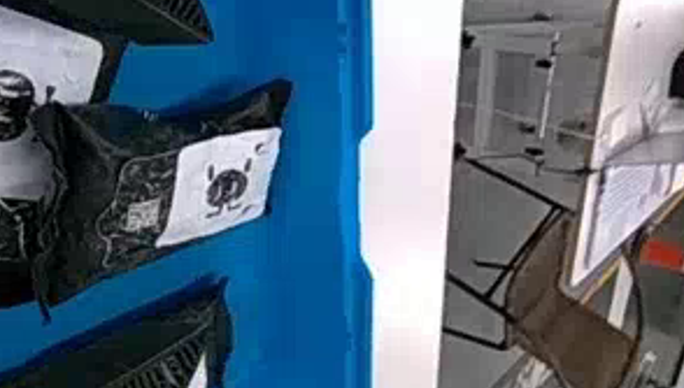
Operator: Could you tell me how far apart the white-labelled packet at pixel 33,82 and the point at 522,70 really are?
A: 208 centimeters
B: 432 centimeters
C: 100 centimeters
Robot: A
Operator: Could you tell me how far apart the point at 138,115 and the point at 508,321 really are?
A: 143 centimeters
B: 68 centimeters
Robot: A
Operator: Could you tell me how far apart the point at 282,319 and the point at 361,342 really are?
A: 6 centimeters
B: 13 centimeters
C: 4 centimeters
D: 9 centimeters
Robot: A
